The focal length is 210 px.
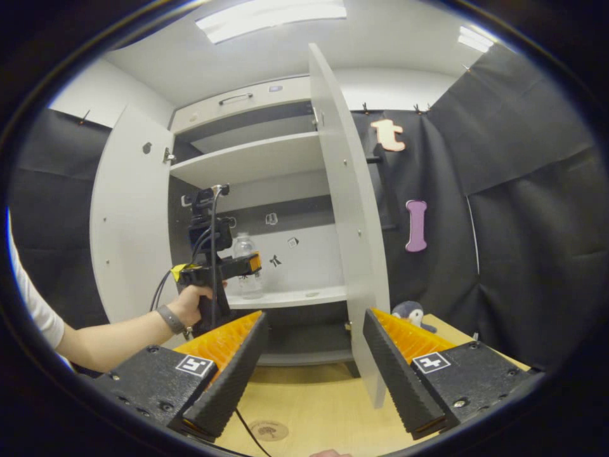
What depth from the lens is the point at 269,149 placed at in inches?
19.60

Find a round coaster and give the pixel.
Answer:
(268, 431)

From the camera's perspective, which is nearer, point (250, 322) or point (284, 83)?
point (250, 322)

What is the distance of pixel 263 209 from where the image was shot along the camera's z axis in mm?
739

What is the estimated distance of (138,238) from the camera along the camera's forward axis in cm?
36.5

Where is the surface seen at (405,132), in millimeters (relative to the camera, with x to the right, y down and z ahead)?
(577, -630, 947)

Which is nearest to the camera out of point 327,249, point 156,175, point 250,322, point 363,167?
point 250,322

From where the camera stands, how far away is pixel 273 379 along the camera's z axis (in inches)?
17.80

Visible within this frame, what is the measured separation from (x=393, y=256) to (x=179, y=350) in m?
0.963

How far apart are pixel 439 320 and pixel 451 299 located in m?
0.356

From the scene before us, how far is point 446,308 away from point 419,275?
33.5 cm

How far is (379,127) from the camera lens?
0.981 m

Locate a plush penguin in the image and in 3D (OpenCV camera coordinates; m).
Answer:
(410, 311), at (0.290, 0.258, 0.462)

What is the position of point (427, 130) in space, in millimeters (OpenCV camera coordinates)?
(732, -675, 920)

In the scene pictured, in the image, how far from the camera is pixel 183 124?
491 mm

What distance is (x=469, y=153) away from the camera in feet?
2.355

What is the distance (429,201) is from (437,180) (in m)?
0.148

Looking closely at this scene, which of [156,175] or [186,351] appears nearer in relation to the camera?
[186,351]

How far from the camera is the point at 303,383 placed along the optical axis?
1.409ft

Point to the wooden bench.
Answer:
(308, 406)

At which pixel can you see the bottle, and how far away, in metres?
(244, 248), 0.531 metres
